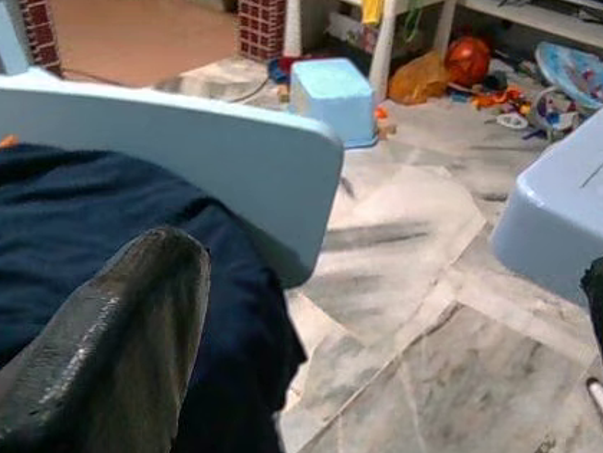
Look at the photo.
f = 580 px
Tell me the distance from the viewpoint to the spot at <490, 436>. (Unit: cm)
101.0 cm

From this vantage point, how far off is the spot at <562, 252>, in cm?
27.8 cm

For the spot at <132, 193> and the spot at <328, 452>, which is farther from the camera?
the spot at <328, 452>

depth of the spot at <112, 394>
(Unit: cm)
6.5 cm

